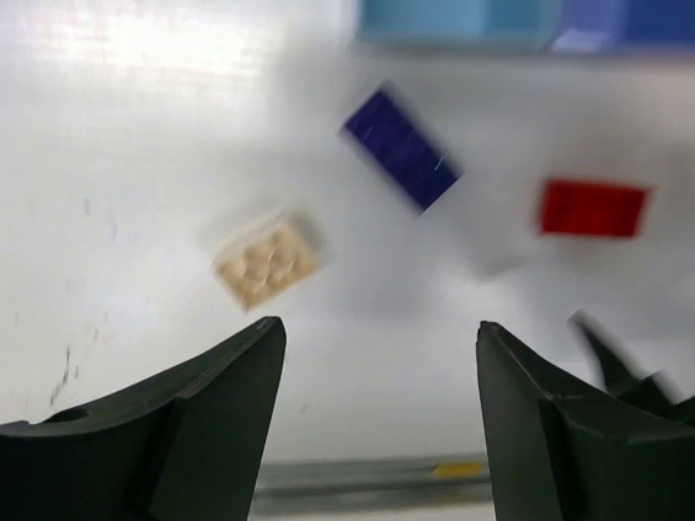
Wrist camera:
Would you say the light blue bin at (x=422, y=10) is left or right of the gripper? right
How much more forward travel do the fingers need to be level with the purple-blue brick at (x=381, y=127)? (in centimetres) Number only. 13.4
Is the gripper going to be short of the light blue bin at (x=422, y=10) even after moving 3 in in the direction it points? Yes
